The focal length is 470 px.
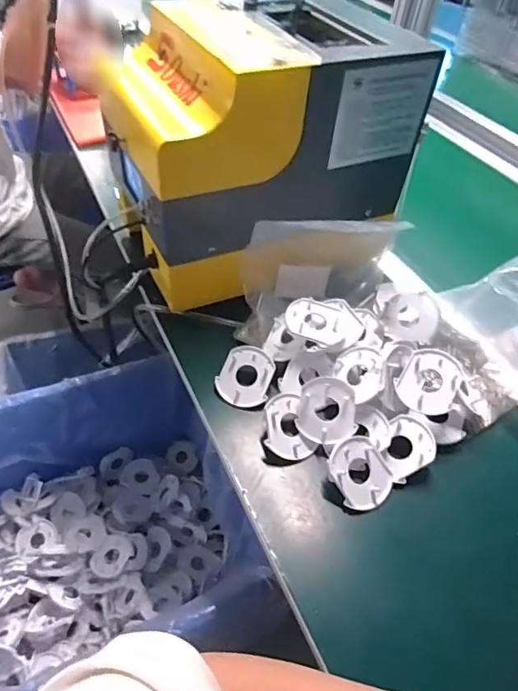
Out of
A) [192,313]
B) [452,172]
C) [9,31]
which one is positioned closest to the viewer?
[192,313]

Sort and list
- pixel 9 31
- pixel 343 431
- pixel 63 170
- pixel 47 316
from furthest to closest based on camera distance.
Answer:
pixel 47 316, pixel 63 170, pixel 9 31, pixel 343 431

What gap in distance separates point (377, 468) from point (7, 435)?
54.1 cm

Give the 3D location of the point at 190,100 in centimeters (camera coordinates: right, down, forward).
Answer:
(-7.1, -25.2, 50.0)

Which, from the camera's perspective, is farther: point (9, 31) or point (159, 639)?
point (9, 31)

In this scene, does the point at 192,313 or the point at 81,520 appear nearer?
the point at 192,313

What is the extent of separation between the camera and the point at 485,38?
1.55m

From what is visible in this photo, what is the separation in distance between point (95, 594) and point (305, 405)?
505 mm

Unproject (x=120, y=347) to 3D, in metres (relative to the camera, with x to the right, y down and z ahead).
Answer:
(-0.374, 0.009, 1.254)

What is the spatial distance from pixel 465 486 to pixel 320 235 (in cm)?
33.1

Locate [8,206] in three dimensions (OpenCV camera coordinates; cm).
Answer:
(-58.9, -32.5, 110.6)

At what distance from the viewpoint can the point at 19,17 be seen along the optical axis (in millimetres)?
846

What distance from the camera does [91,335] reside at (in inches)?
47.28

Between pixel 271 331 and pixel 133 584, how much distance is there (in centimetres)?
48.1

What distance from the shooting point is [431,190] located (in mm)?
1292

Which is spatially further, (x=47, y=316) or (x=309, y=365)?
(x=47, y=316)

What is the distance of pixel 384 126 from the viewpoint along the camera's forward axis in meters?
0.56

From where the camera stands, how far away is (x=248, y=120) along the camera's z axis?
1.545ft

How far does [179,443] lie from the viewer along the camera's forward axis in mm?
927

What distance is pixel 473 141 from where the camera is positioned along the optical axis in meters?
1.29

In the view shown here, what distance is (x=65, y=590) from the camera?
710 millimetres

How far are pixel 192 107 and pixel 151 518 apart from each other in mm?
647

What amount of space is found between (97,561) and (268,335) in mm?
490
